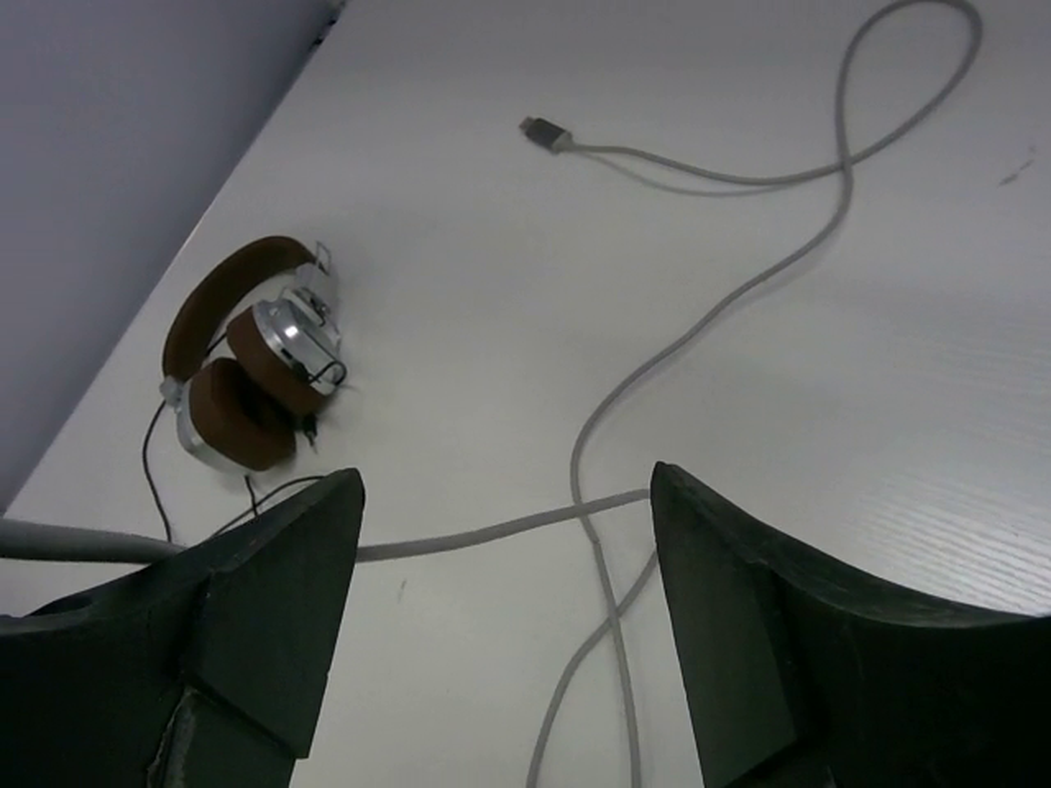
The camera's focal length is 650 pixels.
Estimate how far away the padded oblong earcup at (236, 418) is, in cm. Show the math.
Real span: about 7.5 cm
Edges: (195, 375), (278, 462)
Apparent span = sqrt((278 - 195)^2 + (462 - 375)^2) = 120 px
Distance from the camera = focal length * real span / apparent span = 650 * 7.5 / 120 = 40.6 cm
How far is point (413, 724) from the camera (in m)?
0.331
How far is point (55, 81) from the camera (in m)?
0.570
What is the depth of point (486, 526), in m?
0.359
